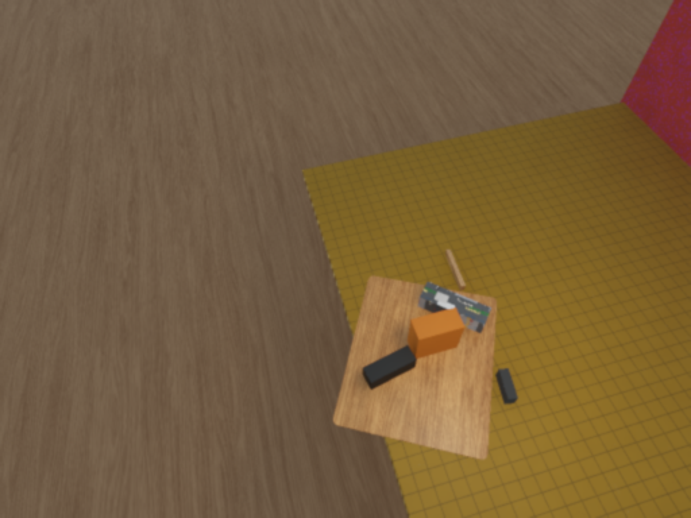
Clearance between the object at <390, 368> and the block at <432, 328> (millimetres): 10 millimeters
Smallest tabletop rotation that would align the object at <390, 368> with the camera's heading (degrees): 66 deg
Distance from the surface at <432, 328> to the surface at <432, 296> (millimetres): 130 millimeters
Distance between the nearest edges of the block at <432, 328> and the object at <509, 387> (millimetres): 102 millimeters
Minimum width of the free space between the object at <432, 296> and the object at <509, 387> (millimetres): 103 millimeters
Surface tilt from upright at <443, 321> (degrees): 90 deg
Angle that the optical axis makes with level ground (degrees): 54 deg
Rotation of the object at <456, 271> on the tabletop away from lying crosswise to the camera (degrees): 79 deg
